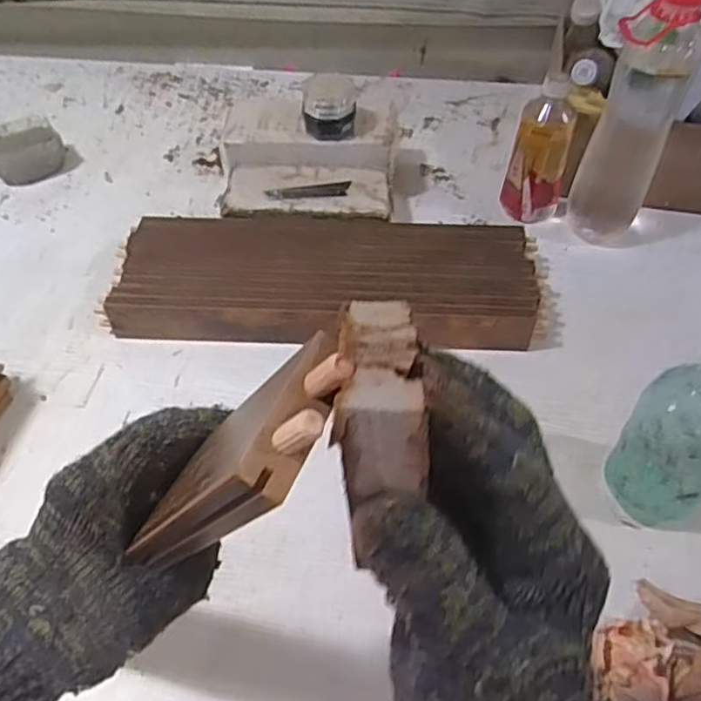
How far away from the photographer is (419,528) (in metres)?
0.180

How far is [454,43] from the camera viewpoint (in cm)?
111.6

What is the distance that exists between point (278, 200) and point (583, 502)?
48.5cm

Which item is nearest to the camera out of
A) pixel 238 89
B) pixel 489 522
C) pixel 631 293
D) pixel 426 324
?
pixel 489 522

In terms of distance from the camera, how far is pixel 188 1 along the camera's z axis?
1189 millimetres

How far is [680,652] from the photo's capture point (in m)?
0.504

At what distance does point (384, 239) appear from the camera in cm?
77.0

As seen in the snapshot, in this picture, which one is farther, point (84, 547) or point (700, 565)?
point (700, 565)

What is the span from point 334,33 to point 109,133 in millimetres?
431

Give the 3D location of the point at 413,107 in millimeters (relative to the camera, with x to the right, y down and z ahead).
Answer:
(102, -393, 1066)

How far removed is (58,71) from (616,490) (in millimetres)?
1114

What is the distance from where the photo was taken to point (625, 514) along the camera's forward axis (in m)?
0.598

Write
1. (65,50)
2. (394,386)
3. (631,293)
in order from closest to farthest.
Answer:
1. (394,386)
2. (631,293)
3. (65,50)

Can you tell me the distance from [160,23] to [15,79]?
10.90 inches

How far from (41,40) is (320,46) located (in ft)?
1.734

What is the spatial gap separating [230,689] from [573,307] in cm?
54.7

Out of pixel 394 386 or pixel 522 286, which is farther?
pixel 522 286

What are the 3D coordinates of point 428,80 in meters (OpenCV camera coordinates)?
(0.135, -0.465, 1.135)

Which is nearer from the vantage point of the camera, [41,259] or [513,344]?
[513,344]

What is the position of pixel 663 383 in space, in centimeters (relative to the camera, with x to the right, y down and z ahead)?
(25.7, 2.7, 54.1)

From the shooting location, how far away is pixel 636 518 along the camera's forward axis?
1.952 feet

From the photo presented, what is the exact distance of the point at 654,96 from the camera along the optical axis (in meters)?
0.686

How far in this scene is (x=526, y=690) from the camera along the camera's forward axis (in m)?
0.184
